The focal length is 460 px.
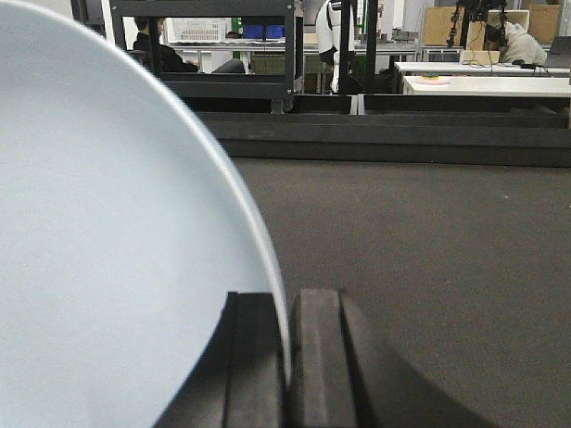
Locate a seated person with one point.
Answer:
(520, 45)

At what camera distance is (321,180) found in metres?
0.910

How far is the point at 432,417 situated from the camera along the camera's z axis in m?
0.066

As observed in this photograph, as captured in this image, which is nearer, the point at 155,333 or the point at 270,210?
the point at 155,333

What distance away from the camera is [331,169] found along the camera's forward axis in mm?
964

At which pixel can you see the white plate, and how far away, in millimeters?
(108, 220), 141 millimeters

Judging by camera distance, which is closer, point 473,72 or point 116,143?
point 116,143

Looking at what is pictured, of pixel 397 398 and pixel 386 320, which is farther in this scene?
pixel 386 320

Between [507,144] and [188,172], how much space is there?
0.958m

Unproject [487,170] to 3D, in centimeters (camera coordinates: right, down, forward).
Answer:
(40.5, -8.7, 92.6)

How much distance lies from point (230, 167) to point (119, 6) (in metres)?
1.816

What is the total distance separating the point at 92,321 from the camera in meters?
0.148

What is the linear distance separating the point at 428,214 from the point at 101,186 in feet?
2.197

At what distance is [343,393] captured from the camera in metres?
0.078

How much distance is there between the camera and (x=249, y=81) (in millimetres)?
1743

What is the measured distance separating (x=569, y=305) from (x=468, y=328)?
0.419 feet

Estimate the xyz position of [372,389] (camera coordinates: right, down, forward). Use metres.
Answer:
(0.013, 0.027, 0.073)

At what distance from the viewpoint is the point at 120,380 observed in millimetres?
146

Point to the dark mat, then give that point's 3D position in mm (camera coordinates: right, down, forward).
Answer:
(432, 269), at (187, 70, 590)

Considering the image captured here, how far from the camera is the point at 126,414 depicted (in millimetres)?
145
